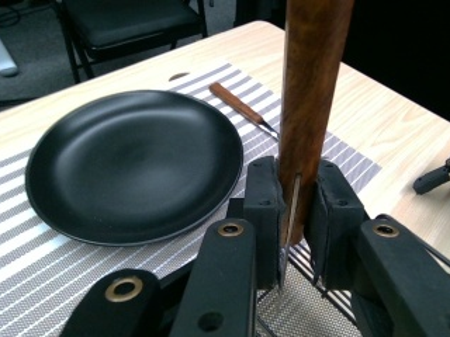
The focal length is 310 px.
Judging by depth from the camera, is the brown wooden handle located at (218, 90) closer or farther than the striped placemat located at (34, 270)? farther
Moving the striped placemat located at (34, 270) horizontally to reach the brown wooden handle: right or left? right
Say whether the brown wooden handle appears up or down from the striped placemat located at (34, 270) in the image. up
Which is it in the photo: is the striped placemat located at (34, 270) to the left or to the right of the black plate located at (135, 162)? left
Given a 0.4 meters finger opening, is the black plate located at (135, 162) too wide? No
